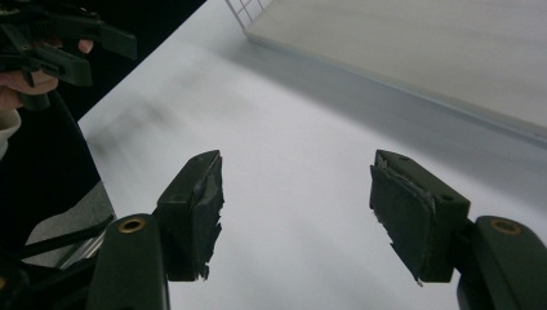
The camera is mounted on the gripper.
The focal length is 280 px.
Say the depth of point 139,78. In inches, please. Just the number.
19.0
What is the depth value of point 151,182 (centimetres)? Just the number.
33.3
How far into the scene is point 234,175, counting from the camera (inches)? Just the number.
11.3
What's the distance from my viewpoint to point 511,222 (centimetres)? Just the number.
6.5
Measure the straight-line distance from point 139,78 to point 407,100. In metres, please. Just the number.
0.430
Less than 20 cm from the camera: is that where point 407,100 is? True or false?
false
